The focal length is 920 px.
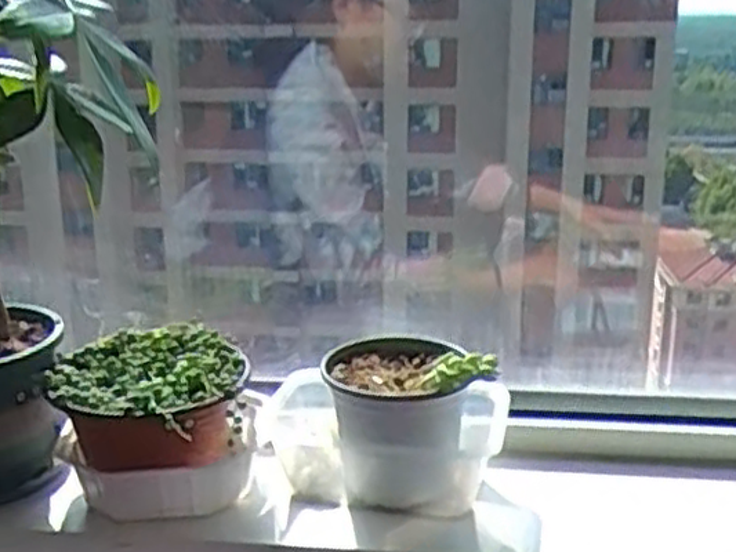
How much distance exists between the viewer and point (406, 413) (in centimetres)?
59.8

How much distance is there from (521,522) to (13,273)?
42.5 centimetres

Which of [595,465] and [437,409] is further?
[595,465]

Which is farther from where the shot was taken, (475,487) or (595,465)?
(595,465)

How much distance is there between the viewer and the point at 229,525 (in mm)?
615

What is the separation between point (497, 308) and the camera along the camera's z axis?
5.682 feet

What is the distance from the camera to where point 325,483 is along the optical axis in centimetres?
64.8

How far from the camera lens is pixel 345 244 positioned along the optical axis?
130.9 cm

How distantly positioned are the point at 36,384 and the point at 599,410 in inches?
16.44

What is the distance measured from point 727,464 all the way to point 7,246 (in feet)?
1.858

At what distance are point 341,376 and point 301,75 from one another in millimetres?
702

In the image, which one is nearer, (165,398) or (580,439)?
(165,398)

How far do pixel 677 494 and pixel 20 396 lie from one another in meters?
0.474

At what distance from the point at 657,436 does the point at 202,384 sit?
1.127 ft

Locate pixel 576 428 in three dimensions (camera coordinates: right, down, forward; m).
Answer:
(0.156, 0.114, 0.695)

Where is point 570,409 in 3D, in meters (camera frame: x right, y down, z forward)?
(0.158, 0.104, 0.725)

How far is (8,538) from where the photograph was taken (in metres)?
0.612

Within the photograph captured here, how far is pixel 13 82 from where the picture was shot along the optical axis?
0.598m

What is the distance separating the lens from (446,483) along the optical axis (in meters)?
0.624

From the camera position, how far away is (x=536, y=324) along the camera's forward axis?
1.719m

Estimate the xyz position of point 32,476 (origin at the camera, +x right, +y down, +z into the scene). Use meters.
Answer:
(-0.236, 0.142, 0.647)
